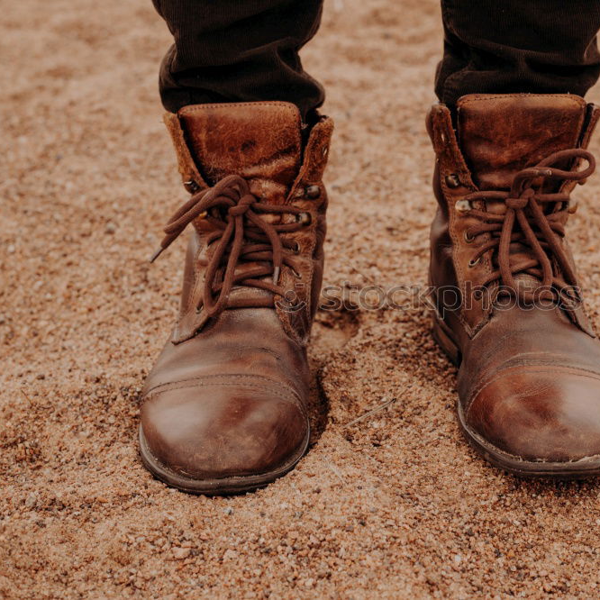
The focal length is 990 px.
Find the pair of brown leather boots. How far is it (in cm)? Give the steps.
Pixel: (471, 278)
Opposite edges: (179, 311), (576, 282)
Span in the image = sqrt((576 - 179)^2 + (311 - 282)^2) = 398 px
Actual span: about 26.9 cm
Depth = focal length * actual span / span in the image = 990 * 26.9 / 398 = 66.9 cm
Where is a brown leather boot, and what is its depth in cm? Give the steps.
Pixel: (240, 299)
Opposite edges: (218, 491), (261, 102)
Span in the image = sqrt((261 - 218)^2 + (491 - 102)^2) = 391 px
Actual span: about 26.3 cm
Depth = focal length * actual span / span in the image = 990 * 26.3 / 391 = 66.6 cm
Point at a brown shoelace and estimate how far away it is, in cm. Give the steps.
Pixel: (241, 240)
Opposite edges: (216, 184), (265, 306)
Span in the image = sqrt((265 - 216)^2 + (306 - 184)^2) = 131 px
Actual span: about 9.1 cm
Depth = focal length * actual span / span in the image = 990 * 9.1 / 131 = 68.8 cm
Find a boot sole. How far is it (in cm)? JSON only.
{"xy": [536, 467], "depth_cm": 62.2}
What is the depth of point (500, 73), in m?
0.66
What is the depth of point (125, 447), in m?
0.67
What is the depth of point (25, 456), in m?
0.67
